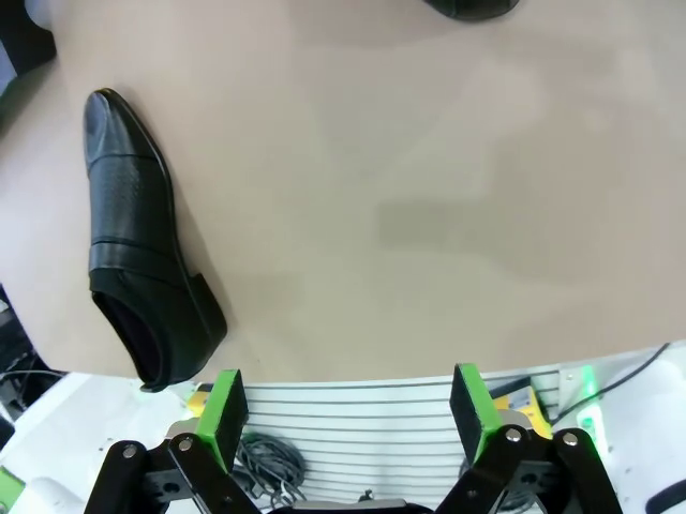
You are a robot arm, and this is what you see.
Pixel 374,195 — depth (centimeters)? 26.8 cm.
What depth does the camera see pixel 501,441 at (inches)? 3.5 in.
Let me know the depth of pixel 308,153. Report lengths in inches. 10.6 in.
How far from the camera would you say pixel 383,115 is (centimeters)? 24.2 cm.
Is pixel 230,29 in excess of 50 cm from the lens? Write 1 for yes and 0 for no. 0
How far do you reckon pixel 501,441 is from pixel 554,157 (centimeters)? 19.7 cm.
